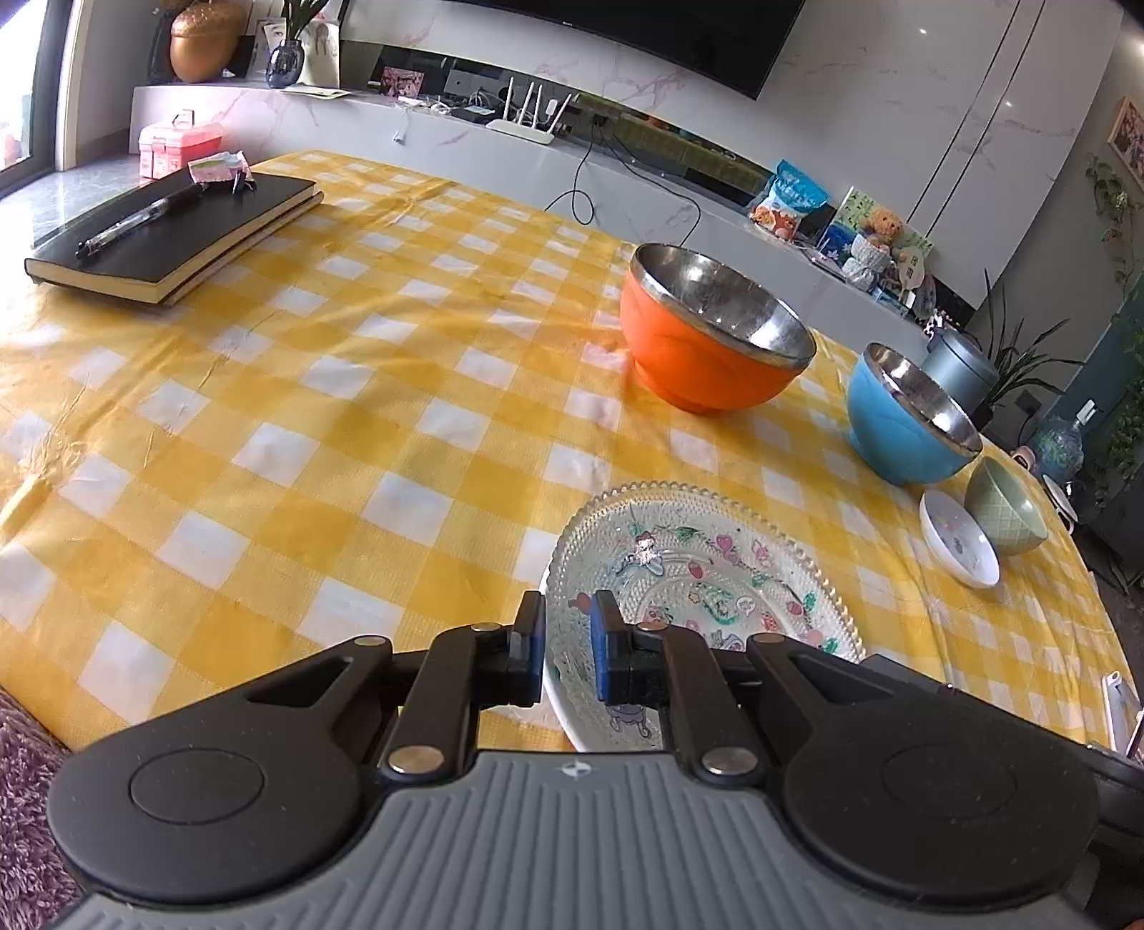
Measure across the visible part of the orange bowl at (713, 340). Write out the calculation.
Physical size ≈ 10.5 cm
Edges: (622, 287), (784, 388)
Size in the image = √((784 − 622)² + (388 − 287)²) = 191 px
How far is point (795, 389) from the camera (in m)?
0.402
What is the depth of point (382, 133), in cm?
124.1
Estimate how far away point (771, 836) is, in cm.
4.5
